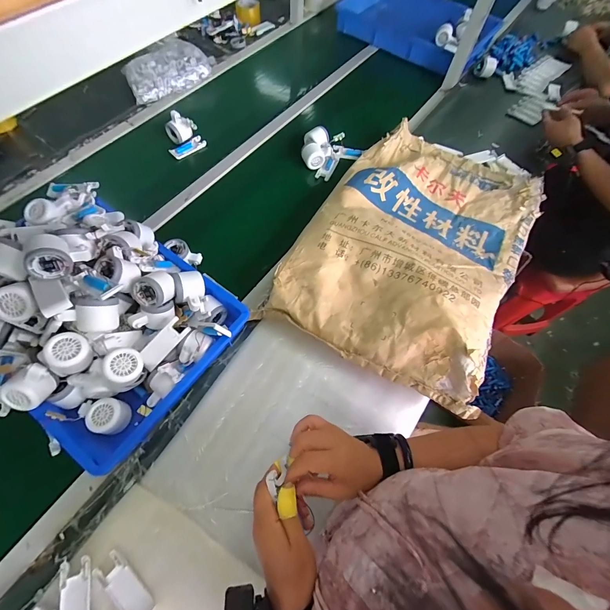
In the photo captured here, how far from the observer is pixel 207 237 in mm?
780

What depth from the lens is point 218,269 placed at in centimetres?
74.7

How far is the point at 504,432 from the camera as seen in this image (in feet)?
1.218

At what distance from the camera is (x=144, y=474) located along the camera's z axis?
0.523 meters

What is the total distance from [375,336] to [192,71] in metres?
1.033

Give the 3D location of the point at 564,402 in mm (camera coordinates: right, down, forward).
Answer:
(1194, 448, 1378)

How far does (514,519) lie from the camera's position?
223 millimetres

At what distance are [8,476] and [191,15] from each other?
1.094 m

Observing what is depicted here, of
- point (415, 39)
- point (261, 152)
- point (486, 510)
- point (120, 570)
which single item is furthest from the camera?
point (415, 39)

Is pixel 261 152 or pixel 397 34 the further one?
pixel 397 34

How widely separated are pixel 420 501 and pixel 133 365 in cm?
44.8

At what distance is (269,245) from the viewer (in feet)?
2.646

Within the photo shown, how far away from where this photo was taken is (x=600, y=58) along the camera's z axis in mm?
1069

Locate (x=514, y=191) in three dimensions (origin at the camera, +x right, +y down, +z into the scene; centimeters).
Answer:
(56.6, -30.8, 81.0)

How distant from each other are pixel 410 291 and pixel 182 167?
2.566ft

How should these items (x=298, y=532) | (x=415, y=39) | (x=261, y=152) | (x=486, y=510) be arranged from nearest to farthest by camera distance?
1. (x=486, y=510)
2. (x=298, y=532)
3. (x=261, y=152)
4. (x=415, y=39)

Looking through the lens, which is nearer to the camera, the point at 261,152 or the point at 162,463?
the point at 162,463

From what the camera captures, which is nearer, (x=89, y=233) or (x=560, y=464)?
(x=560, y=464)

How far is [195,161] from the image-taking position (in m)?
0.941

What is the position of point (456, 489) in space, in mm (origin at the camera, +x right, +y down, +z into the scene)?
(131, 160, 261)

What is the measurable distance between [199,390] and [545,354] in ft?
5.245

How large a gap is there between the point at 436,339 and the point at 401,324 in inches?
2.62

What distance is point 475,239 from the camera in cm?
76.8
